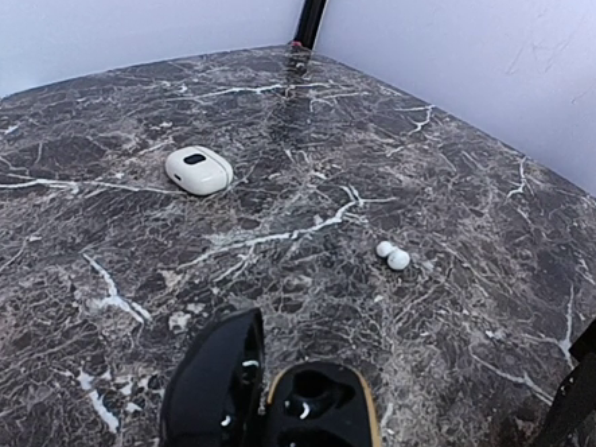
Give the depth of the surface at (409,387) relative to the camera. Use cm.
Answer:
Depth: 26cm.
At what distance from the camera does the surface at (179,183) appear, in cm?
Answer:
36cm or so.
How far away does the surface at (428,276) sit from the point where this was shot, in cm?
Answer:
The depth is 35cm.
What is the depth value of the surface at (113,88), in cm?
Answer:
I'd estimate 50cm.
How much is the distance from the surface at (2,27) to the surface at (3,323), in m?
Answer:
I'd say 0.37m.
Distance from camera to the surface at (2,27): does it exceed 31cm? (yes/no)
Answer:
yes
